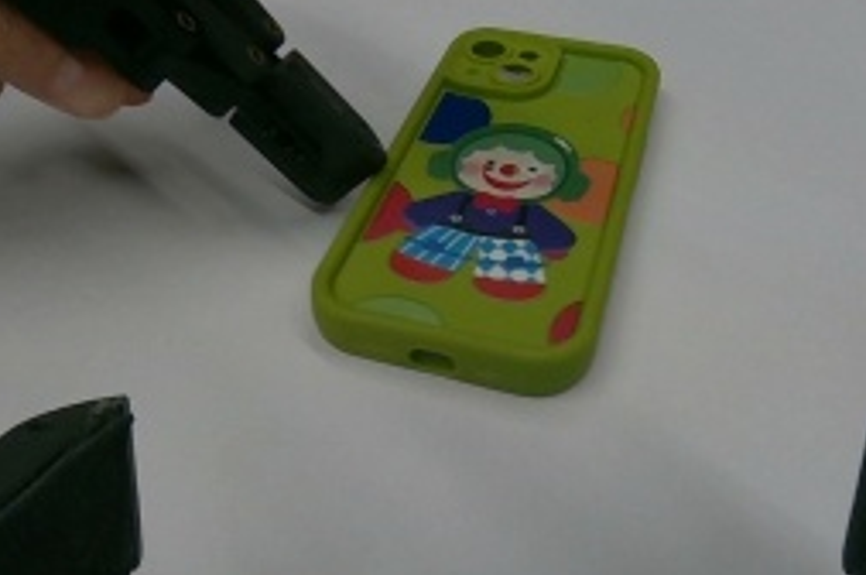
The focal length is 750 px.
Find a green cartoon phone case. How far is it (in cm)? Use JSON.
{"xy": [460, 285], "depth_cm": 19.7}
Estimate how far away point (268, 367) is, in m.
0.196
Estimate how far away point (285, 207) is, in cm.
23.8
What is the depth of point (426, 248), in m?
0.207
